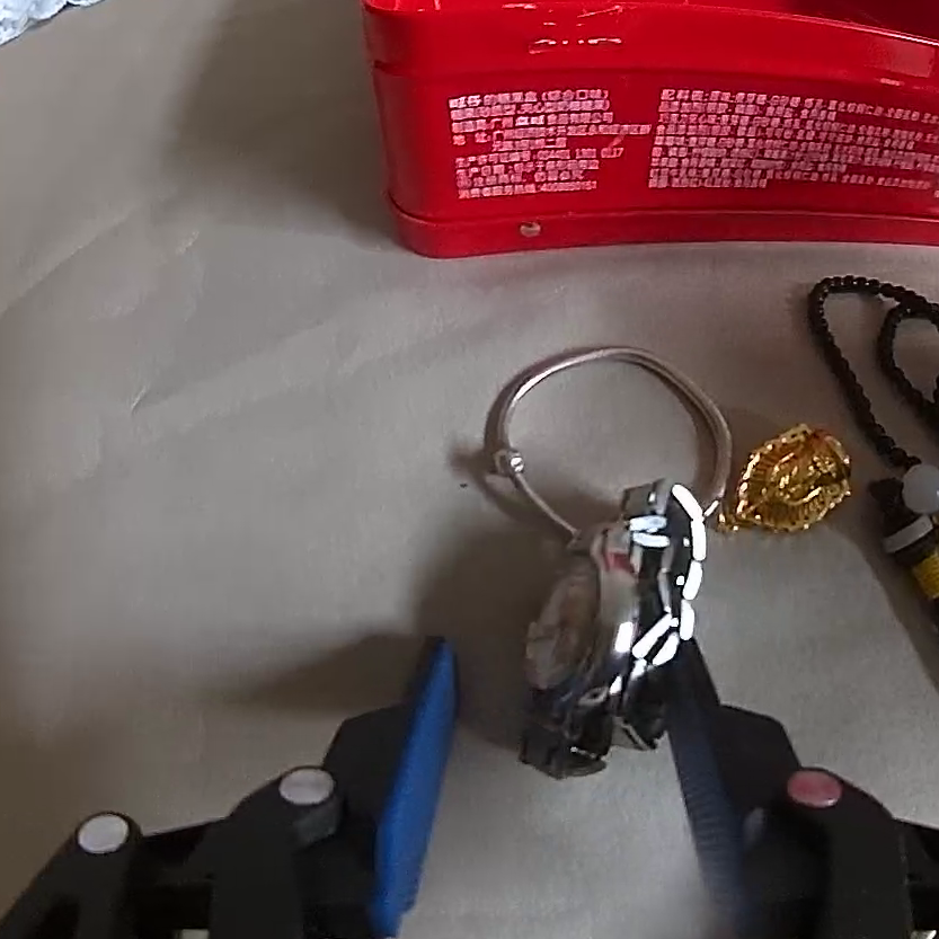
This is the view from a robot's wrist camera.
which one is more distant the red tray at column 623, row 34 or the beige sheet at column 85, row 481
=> beige sheet
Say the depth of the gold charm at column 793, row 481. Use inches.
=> 5.2
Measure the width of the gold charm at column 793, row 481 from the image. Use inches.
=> 0.7
